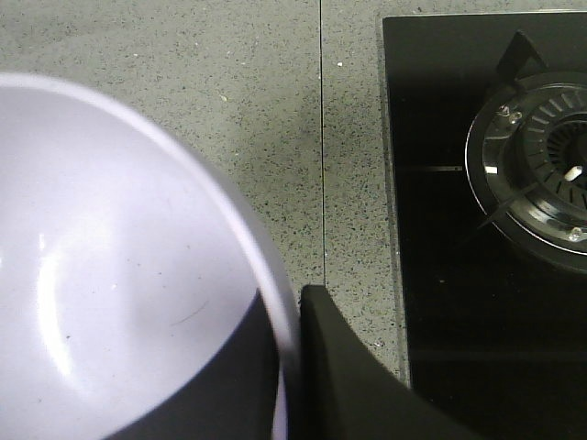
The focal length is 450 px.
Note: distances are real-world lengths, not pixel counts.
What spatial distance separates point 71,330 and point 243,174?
0.258m

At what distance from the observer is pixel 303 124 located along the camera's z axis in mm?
419

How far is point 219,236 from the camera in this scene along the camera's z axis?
0.450 feet

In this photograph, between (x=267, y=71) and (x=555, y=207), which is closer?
(x=555, y=207)

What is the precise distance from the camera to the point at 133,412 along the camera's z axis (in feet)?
0.475

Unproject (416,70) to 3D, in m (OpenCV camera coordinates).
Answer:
(0.117, -0.128, 0.436)

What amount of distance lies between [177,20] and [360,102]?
0.709 ft

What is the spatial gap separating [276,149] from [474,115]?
18.0 centimetres

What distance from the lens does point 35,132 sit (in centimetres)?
13.6

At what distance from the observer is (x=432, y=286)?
35.4cm

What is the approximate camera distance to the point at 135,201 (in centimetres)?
14.7

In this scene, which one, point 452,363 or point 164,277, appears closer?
point 164,277

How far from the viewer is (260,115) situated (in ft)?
1.396

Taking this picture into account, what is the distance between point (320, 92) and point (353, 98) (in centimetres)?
3.2

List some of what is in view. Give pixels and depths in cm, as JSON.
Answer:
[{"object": "bowl", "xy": [110, 274], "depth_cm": 15.5}]

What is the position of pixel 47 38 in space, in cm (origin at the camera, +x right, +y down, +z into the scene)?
(-26.1, -17.5, 48.4)

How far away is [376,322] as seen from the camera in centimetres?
34.8

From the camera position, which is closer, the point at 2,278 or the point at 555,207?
the point at 2,278
